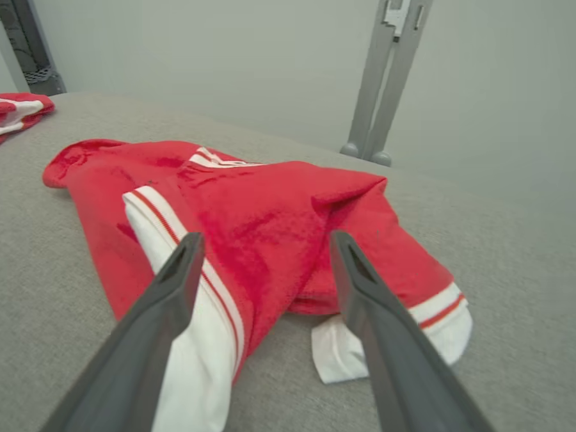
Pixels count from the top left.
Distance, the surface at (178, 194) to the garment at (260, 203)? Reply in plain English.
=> The garment at (260, 203) lies at a distance from the surface at (178, 194) of about 5.3 centimetres.
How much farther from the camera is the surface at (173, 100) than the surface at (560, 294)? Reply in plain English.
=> Compared with the surface at (560, 294), the surface at (173, 100) is farther from the lens by 54.4 centimetres.
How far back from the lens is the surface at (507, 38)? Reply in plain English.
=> The distance from the camera to the surface at (507, 38) is 50.0 centimetres.
